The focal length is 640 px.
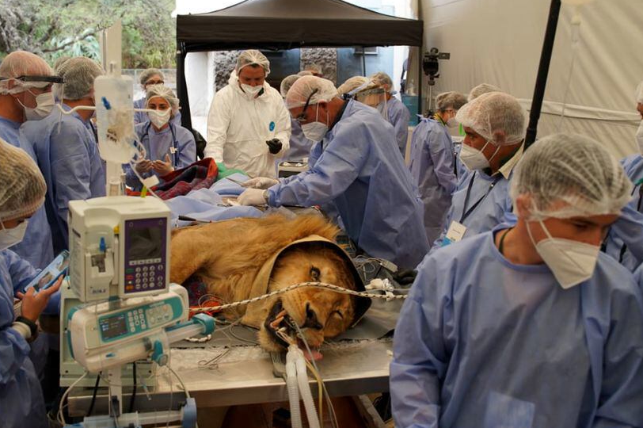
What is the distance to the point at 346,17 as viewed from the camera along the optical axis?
7.67m

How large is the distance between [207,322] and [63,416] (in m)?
0.58

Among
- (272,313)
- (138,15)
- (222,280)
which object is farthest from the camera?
(138,15)

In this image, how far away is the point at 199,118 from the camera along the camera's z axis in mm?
10090

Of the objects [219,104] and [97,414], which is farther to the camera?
[219,104]

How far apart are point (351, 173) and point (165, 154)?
280 centimetres

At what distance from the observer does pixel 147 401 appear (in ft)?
6.75

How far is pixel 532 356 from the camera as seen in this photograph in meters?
1.74

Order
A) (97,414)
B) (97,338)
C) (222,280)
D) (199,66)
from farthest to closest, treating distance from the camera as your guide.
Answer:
(199,66) → (222,280) → (97,414) → (97,338)

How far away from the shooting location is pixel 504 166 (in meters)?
2.97

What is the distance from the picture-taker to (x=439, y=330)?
1864 mm

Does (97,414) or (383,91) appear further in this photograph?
(383,91)

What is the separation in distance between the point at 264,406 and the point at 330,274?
1649 millimetres

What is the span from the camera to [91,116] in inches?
158

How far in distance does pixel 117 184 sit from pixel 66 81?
7.46 ft

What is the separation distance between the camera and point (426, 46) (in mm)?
8818

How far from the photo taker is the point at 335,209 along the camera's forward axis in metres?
4.45

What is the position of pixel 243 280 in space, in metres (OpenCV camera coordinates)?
(-0.35, 0.30, 2.86)

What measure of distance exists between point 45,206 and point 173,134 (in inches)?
101

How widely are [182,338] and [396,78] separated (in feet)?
28.4

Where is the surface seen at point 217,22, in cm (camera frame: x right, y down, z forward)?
(-118, -216, 715)

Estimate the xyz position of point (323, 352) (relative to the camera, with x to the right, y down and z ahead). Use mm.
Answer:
(7, 537, 2488)

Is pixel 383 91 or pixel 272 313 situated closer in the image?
pixel 272 313
